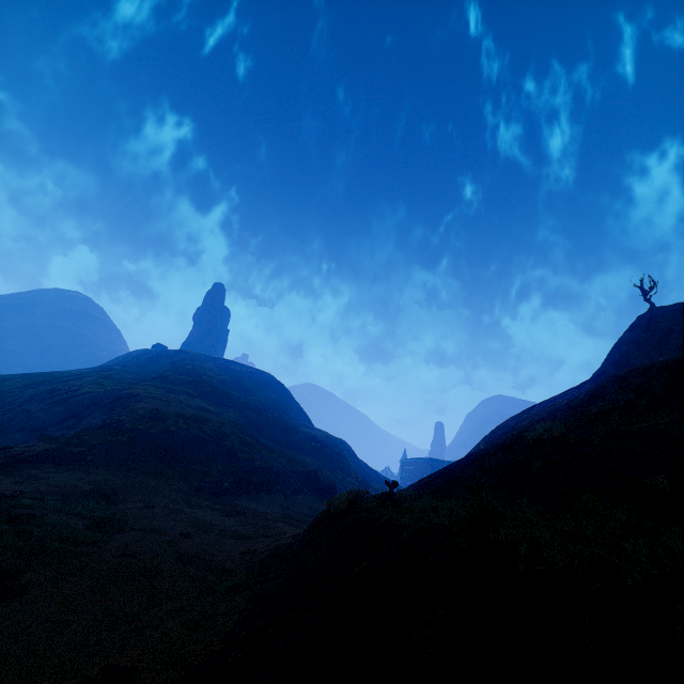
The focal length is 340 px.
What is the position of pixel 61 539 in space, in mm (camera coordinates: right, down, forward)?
(-8088, 5685, 9859)

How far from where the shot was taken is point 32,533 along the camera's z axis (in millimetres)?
9938

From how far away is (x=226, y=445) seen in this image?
111 ft

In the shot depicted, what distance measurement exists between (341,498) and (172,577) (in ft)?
14.7

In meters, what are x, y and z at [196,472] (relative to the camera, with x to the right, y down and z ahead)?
(-11.33, 10.17, 26.56)

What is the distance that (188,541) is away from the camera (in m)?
12.0

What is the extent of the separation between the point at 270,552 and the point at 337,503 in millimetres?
3119

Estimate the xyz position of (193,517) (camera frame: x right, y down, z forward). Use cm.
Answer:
(-716, 851, 1655)

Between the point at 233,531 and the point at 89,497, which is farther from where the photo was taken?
the point at 89,497

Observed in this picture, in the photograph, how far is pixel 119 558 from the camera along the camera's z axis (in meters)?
9.06

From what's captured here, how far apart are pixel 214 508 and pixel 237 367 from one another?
61.7 metres

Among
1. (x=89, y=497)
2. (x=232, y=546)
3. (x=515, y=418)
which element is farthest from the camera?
(x=515, y=418)

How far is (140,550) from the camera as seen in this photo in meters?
10.0

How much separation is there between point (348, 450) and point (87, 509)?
55.9m

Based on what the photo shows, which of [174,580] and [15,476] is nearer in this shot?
[174,580]

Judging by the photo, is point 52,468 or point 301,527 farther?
point 52,468

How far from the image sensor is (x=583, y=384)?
2872 cm

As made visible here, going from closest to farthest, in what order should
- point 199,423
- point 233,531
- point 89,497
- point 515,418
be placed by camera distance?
point 233,531 < point 89,497 < point 515,418 < point 199,423

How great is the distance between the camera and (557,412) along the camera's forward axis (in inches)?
527

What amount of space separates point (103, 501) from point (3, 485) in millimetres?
4830

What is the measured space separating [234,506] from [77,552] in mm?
14765

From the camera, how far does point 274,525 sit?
60.3 feet

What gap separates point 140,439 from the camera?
27.6 meters
